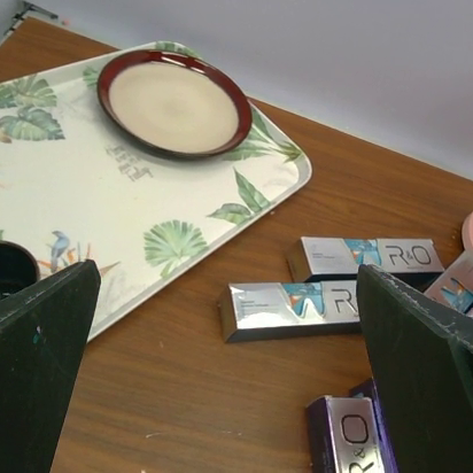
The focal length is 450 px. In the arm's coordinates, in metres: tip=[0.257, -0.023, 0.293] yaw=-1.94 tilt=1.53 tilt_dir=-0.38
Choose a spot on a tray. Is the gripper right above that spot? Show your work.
Tray: at (22, 162)
Spot straight below the gripper: (124, 445)
Offset right in the image ≈ -0.152 m
Offset up in the image ≈ 0.257 m
Image right, in the arm's axes = (cos(yaw), sin(yaw)) = (cos(-1.94), sin(-1.94)) = (-0.361, -0.933)
Image up, in the arm's axes = (-sin(yaw), cos(yaw)) = (0.933, -0.361)
Move = offset right × image right + offset up × image up = -0.152 × (-0.361, -0.933) + 0.257 × (0.933, -0.361) = (0.295, 0.049) m
Goal = tip + move = (0.257, -0.023) + (0.295, 0.049) = (0.552, 0.026) m
Distance to move = √(0.295² + 0.049²) = 0.299 m
Lined up (within 0.02 m)? 0.299 ≥ 0.02, so no
